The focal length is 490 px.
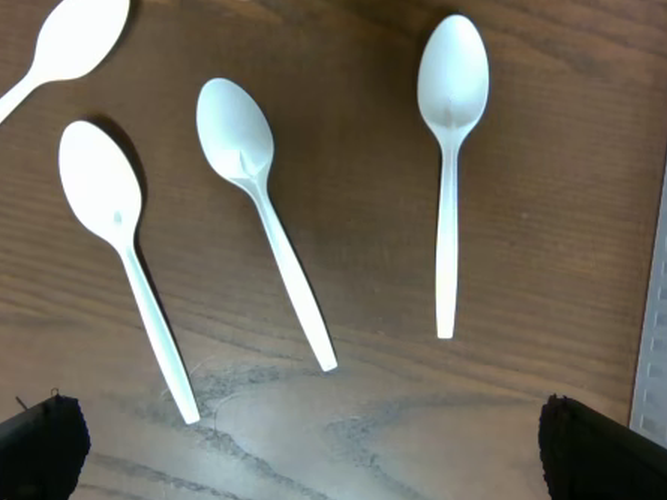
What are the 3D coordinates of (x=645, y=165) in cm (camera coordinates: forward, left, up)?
(27.6, -17.1, 4.7)

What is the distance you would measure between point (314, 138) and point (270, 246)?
0.063 meters

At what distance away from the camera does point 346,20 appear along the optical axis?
0.877 ft

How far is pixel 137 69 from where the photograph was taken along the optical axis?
260 mm

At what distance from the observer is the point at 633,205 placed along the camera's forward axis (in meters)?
0.275

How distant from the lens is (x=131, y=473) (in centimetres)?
25.6

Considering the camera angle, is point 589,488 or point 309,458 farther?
point 309,458

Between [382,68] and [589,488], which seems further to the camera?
[382,68]

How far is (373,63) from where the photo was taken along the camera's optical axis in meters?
0.268

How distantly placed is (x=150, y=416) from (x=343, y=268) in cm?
13.2

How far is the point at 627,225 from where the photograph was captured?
275 mm

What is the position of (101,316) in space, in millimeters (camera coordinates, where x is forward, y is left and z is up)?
(256, 126, -36)

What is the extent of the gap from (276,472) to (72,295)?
0.146m

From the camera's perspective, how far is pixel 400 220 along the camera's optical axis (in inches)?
10.51

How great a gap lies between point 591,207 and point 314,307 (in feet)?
0.530

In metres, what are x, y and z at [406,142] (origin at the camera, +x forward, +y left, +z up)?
(0.268, -0.040, 0.058)

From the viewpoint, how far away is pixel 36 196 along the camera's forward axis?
255 millimetres

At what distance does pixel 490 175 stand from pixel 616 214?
0.073m

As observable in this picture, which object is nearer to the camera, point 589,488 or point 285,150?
point 589,488

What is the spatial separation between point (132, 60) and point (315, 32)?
101 mm

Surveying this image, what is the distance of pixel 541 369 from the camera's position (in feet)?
0.887
